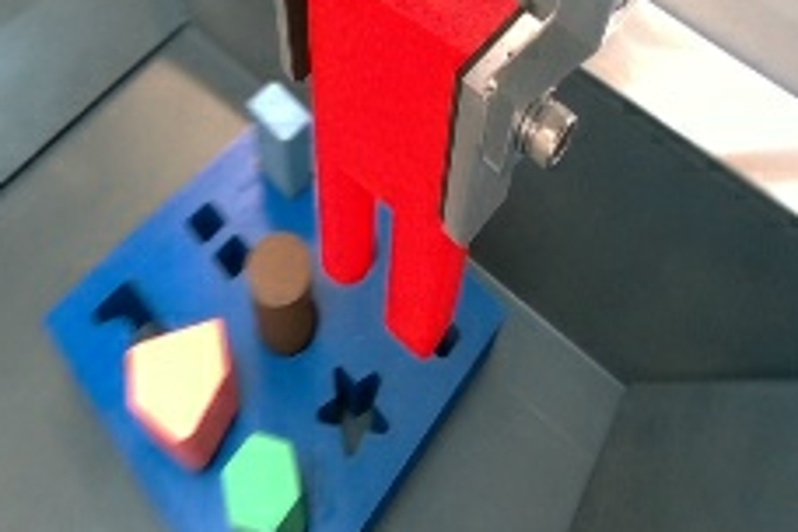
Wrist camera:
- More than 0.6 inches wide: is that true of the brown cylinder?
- yes
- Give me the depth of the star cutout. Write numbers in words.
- fifteen inches
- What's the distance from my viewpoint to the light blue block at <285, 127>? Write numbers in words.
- fifteen inches
